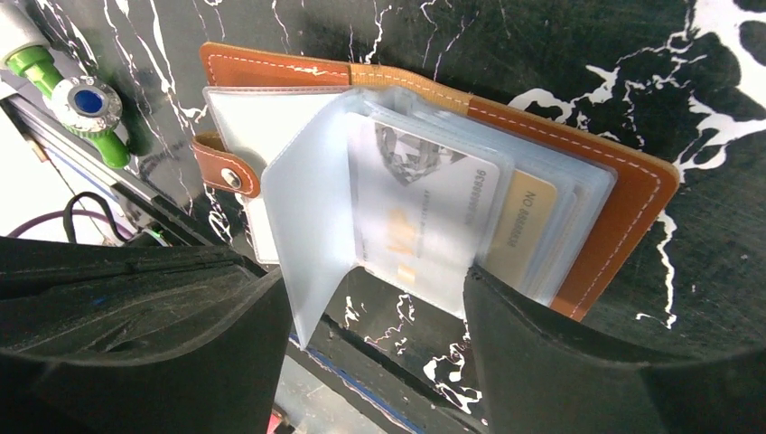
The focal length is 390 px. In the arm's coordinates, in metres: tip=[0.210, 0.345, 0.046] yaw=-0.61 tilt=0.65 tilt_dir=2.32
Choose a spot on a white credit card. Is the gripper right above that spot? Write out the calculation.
White credit card: at (424, 185)
Spot straight below the gripper: (400, 248)
Gap right in the picture ≈ 0.008 m
Gap up in the picture ≈ 0.036 m
Picture right, in the arm's axes = (cos(yaw), sin(yaw)) = (cos(-0.61), sin(-0.61)) = (0.820, -0.573)
Picture up, in the arm's axes = (-sin(yaw), cos(yaw)) = (0.573, 0.820)
Move = gap right × picture right + gap up × picture up = 0.008 × (0.820, -0.573) + 0.036 × (0.573, 0.820) = (0.027, 0.025) m
Goal = tip + move = (0.210, 0.345) + (0.027, 0.025) = (0.237, 0.370) m
Length of the move = √(0.027² + 0.025²) = 0.037 m
Lined up (within 0.02 m)? 0.037 ≥ 0.02, so no
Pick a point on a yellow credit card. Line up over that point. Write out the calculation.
Yellow credit card: at (530, 199)
Spot straight below the gripper: (400, 248)
Gap right in the picture ≈ 0.041 m
Gap up in the picture ≈ 0.044 m
Picture right, in the arm's axes = (cos(yaw), sin(yaw)) = (cos(-0.61), sin(-0.61)) = (0.820, -0.573)
Picture up, in the arm's axes = (-sin(yaw), cos(yaw)) = (0.573, 0.820)
Move = gap right × picture right + gap up × picture up = 0.041 × (0.820, -0.573) + 0.044 × (0.573, 0.820) = (0.059, 0.013) m
Goal = tip + move = (0.210, 0.345) + (0.059, 0.013) = (0.269, 0.358) m
Length of the move = √(0.059² + 0.013²) = 0.060 m
Lined up before the move (within 0.02 m)? 0.060 ≥ 0.02, so no
